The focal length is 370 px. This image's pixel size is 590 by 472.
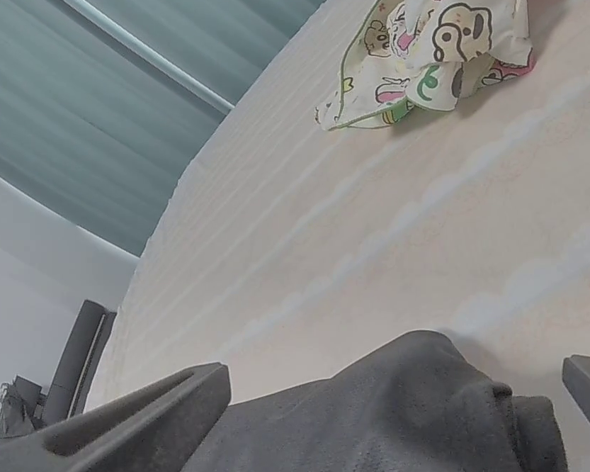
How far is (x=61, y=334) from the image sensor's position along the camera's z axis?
2251 mm

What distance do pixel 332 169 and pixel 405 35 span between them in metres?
0.138

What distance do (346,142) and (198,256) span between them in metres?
0.381

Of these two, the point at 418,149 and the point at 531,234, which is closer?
the point at 531,234

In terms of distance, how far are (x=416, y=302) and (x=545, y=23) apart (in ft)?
0.629

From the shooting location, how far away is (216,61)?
1.586 meters

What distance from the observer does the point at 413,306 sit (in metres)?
0.176

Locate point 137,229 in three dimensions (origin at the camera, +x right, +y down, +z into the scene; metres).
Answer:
(-1.096, -0.024, 2.554)

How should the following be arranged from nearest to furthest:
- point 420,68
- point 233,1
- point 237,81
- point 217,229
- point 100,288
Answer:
point 420,68, point 217,229, point 233,1, point 237,81, point 100,288

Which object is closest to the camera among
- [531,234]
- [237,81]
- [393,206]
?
[531,234]

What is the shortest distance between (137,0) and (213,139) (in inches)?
29.91

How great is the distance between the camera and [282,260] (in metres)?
0.330

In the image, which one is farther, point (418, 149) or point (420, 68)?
point (418, 149)

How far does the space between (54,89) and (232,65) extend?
3.383 ft

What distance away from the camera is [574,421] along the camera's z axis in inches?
3.40

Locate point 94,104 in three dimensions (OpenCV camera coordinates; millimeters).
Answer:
(-1093, -652, 1823)

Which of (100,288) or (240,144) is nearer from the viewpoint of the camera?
(240,144)

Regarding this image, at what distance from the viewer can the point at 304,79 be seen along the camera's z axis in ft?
2.041

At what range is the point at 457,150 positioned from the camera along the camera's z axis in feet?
0.639

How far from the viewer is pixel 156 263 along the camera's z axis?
1009 millimetres

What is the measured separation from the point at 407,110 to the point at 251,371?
0.231 meters

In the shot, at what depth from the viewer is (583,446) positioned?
81mm

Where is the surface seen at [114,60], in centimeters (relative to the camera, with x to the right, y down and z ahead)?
(-91.0, -80.2, 162.3)
